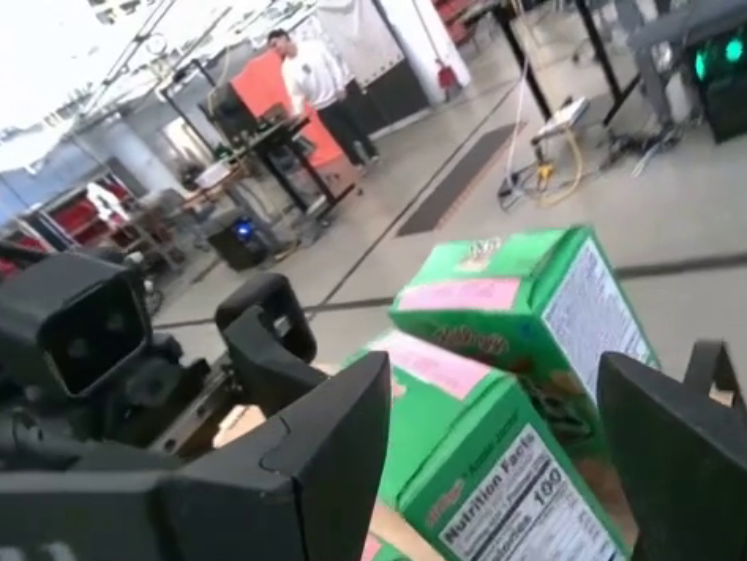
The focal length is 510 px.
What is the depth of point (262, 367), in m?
0.24
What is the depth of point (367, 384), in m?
0.09
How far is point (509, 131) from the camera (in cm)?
402.2
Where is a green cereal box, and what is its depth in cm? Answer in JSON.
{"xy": [484, 487], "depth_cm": 13.1}
